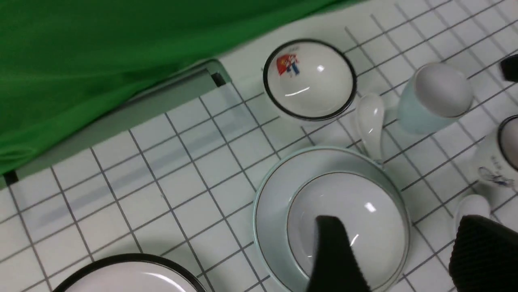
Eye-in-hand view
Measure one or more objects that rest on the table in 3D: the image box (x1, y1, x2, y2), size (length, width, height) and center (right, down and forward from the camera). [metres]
1. white spoon: [356, 93, 385, 165], [0.084, 0.036, 0.024], [0.142, -0.023, 0.468] m

